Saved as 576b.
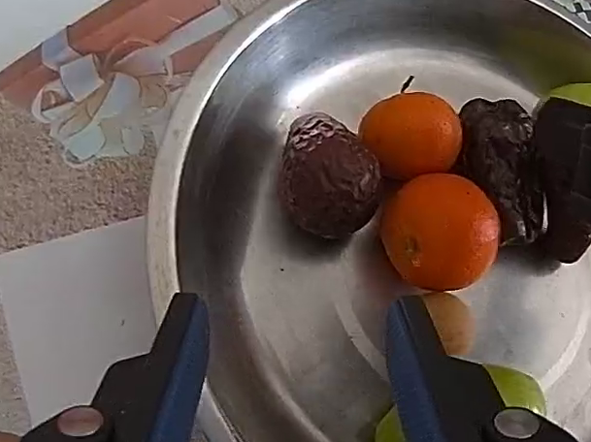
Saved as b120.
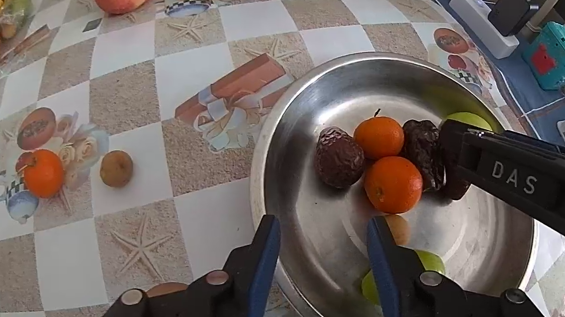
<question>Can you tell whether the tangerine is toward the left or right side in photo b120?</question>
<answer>right</answer>
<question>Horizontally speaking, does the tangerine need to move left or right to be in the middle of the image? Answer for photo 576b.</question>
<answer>left</answer>
